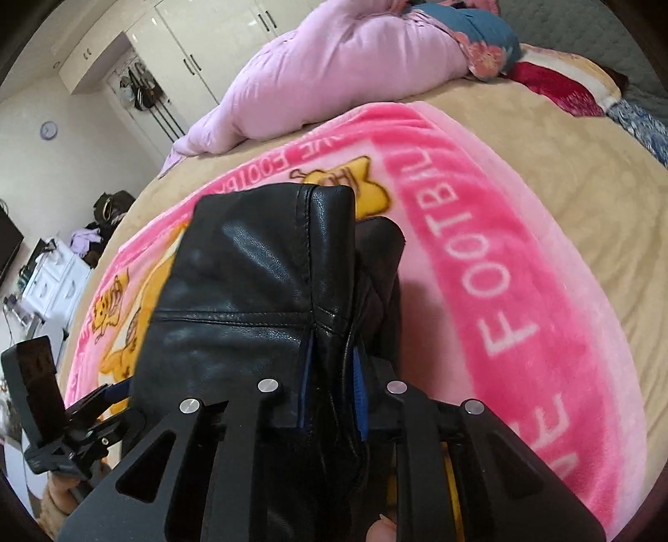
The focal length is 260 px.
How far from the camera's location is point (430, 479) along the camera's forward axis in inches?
1.64

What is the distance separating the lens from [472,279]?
18.7 centimetres

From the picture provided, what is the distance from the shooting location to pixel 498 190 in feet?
0.737

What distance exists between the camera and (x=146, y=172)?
2.496 meters

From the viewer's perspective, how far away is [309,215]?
0.406ft

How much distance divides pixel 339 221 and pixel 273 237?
1.52 inches

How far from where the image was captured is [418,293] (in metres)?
0.200

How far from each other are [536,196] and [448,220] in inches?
4.41

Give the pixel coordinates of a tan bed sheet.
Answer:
[543, 138]

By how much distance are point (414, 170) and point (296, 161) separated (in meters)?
0.232

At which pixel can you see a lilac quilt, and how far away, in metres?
[355,54], 0.419 metres

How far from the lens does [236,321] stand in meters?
0.138

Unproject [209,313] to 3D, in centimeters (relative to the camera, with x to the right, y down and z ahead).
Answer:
(-7.8, 2.5, 14.9)

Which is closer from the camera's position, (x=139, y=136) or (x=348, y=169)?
(x=348, y=169)

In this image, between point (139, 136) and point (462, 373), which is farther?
point (139, 136)

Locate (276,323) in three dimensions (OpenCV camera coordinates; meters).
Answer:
(-0.028, 0.025, 0.125)

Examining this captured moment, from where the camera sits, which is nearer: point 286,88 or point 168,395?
point 168,395

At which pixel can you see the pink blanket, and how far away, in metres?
[501, 250], 0.189 metres

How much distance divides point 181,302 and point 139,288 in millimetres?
401

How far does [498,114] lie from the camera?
355mm

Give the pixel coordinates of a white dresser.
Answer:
(54, 284)
